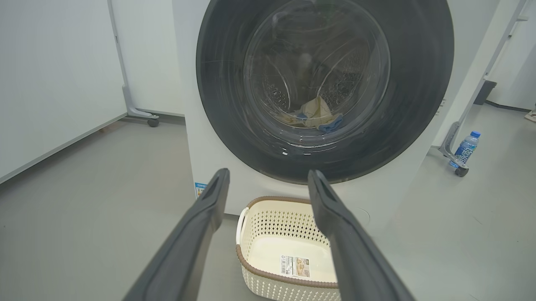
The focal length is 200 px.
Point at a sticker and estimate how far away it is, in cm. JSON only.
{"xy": [295, 264], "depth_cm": 54.5}
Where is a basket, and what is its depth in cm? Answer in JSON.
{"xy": [282, 241], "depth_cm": 60.4}
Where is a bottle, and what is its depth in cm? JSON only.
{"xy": [467, 145], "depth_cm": 103.5}
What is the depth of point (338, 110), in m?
0.495
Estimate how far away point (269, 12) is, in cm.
37.5
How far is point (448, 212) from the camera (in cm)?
76.4
